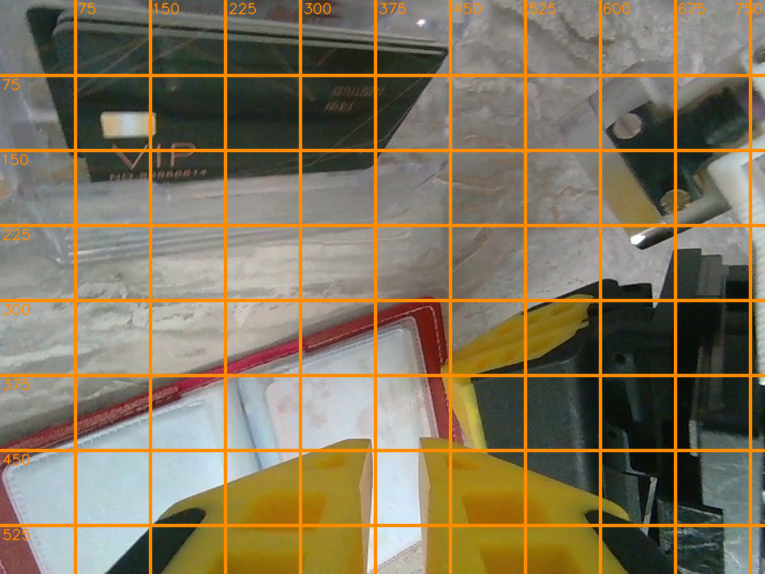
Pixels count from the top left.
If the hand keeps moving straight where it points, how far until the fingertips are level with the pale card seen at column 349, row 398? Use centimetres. 6.9
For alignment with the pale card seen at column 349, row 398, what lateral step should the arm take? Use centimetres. left by 1.6
